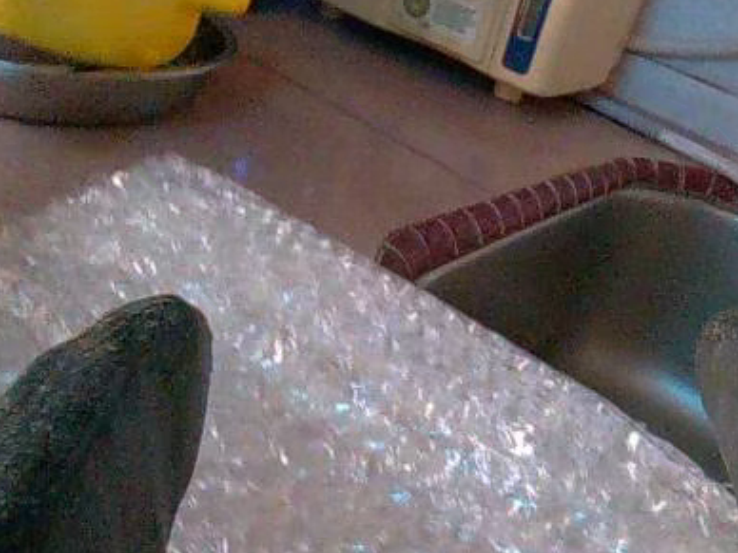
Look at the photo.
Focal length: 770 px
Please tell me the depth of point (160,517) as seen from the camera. The z-distance from the camera to point (160,517) is 0.086 m.
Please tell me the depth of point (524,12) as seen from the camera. The z-distance from the camera to point (524,12) is 0.445 m.
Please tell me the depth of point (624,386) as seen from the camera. The z-distance from the camera to point (624,386) is 0.511 m.
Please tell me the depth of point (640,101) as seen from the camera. The z-distance from the camera to point (640,101) is 0.576 m.
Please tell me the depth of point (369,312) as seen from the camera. The z-distance from the camera to point (369,312) is 0.184 m.
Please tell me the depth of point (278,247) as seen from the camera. The z-distance from the camera to point (278,247) is 0.202 m.
